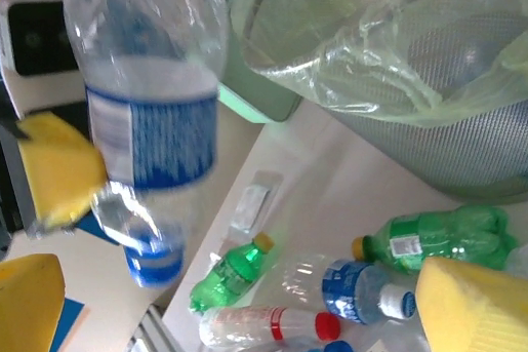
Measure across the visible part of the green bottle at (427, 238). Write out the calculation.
Physical size ≈ 15.6 cm
Edge pixels: (353, 240), (510, 237)
Size in pixels = sqrt((510 - 353)^2 + (240 - 237)^2) = 157 px
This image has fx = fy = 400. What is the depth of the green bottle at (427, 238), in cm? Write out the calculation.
Depth = focal length * physical size / size in pixels = 400 * 15.6 / 157 = 39.7 cm
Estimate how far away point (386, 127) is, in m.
0.34
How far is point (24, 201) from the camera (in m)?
0.18
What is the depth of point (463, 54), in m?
0.27
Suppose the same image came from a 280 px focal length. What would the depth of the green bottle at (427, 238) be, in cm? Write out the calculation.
Depth = focal length * physical size / size in pixels = 280 * 15.6 / 157 = 27.8 cm
